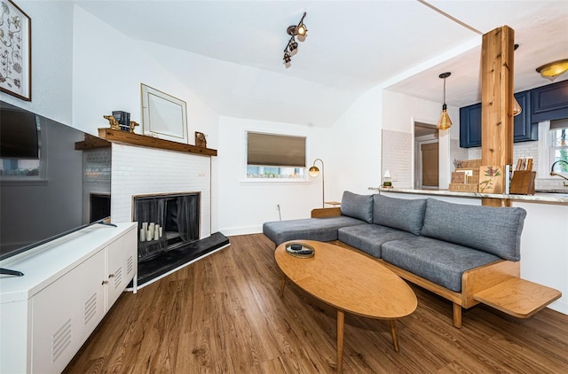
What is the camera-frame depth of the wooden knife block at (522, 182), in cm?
199.6
